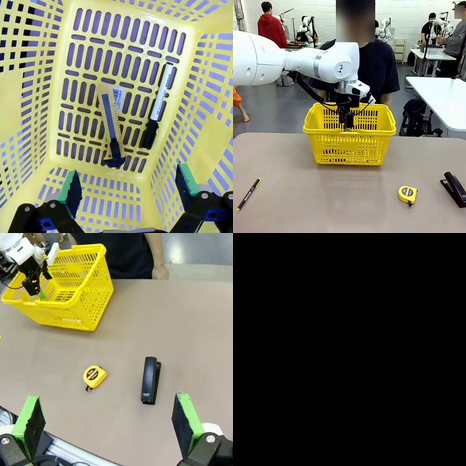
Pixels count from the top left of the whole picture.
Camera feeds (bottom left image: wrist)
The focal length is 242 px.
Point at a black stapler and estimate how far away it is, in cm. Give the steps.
Position in the image: (150, 379)
Edges: (147, 404), (153, 357)
Size in the image = sqrt((153 - 147)^2 + (404 - 357)^2) = 47 px
Real size: about 12.0 cm
Distance = focal length * real size / size in the image = 242 * 12.0 / 47 = 61.8 cm
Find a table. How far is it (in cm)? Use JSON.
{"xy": [191, 326], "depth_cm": 66.4}
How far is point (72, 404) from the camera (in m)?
0.673
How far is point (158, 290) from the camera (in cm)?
79.1
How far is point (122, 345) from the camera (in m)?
0.724
